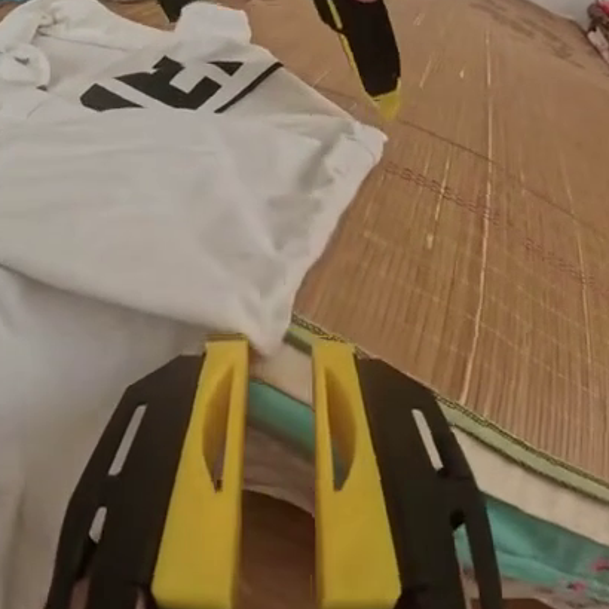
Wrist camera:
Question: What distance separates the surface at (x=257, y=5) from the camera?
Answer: 54.3cm

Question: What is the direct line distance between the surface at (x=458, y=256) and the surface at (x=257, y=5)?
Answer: 51.6cm

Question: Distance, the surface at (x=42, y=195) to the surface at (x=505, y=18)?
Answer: 131.0cm

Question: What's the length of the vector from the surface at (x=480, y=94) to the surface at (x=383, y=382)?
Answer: 56.9cm

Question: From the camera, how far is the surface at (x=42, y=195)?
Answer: 20.4cm

